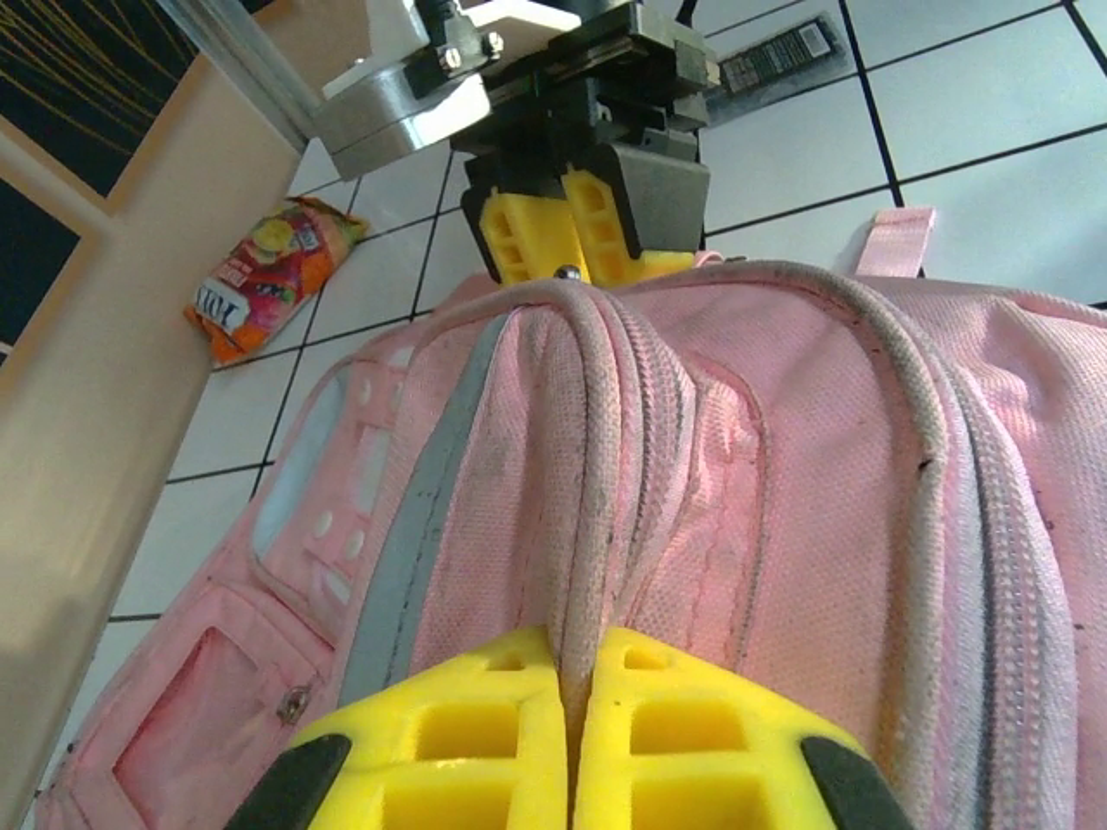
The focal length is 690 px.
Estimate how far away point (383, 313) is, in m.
0.485
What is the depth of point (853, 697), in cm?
8.6
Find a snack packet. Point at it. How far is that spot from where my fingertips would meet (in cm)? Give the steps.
Where the fingertips would meet: at (560, 667), depth: about 9.4 cm
Snack packet: at (282, 263), depth: about 52.3 cm
Forward = object depth - fingertip depth = 52.3 - 9.4 = 42.9 cm
Right of the fingertips: about -20.7 cm
Down from the fingertips: about -15.3 cm
Straight-line distance = sqrt(forward^2 + right^2 + down^2) = sqrt(42.9^2 + (-20.7)^2 + (-15.3)^2) = 50.0 cm
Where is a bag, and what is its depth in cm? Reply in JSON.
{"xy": [820, 479], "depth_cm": 10.2}
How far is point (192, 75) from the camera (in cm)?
63.1
